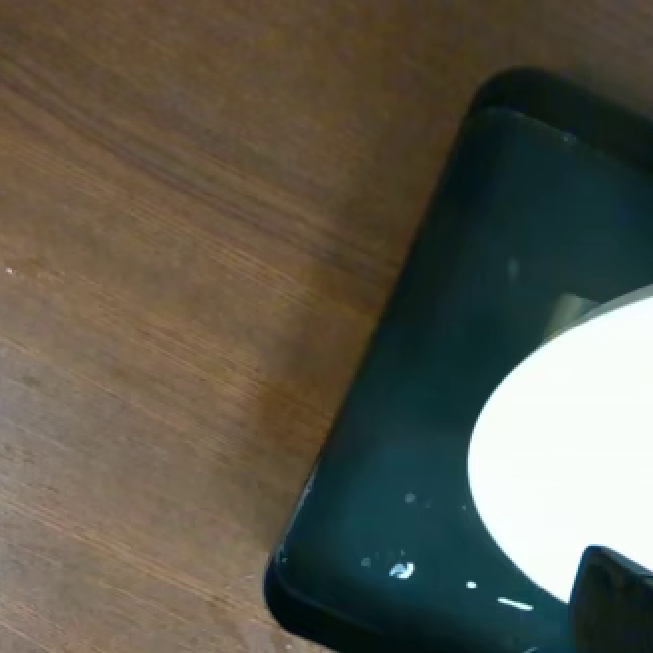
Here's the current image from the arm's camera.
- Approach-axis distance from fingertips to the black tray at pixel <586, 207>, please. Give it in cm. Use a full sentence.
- The forward distance from the fingertips along the gripper's axis to the black tray at pixel <586, 207> is 24.3 cm.
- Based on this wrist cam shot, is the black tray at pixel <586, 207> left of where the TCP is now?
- no
